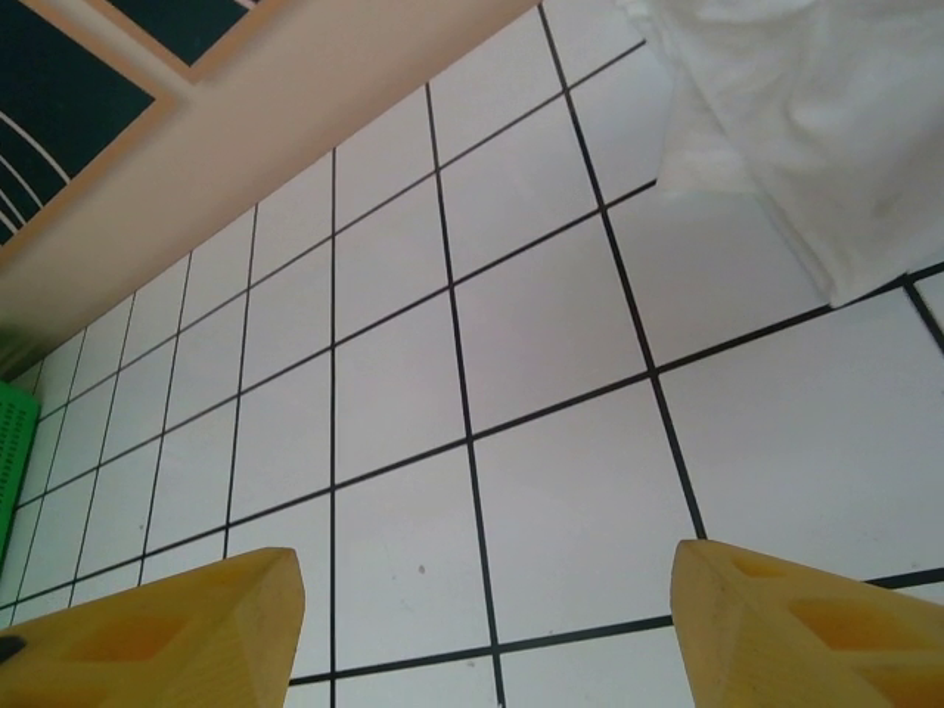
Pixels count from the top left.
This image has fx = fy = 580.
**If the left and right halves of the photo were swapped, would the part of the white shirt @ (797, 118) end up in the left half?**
yes

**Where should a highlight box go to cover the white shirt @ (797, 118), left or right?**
right

